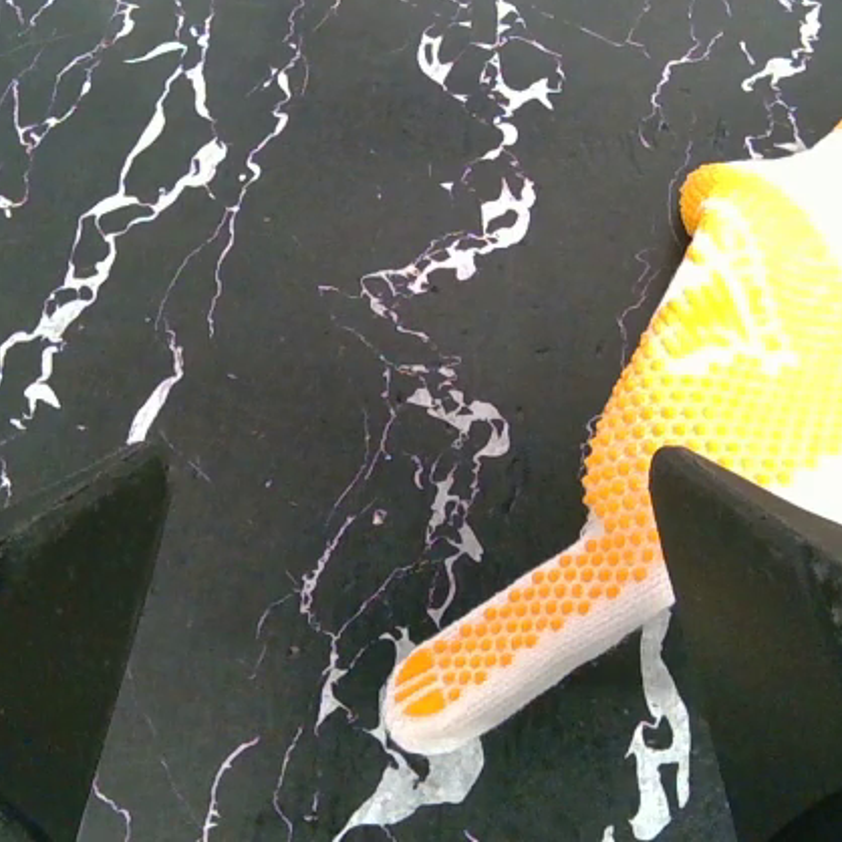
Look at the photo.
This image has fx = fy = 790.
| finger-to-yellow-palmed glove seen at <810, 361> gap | 0.097 meters |
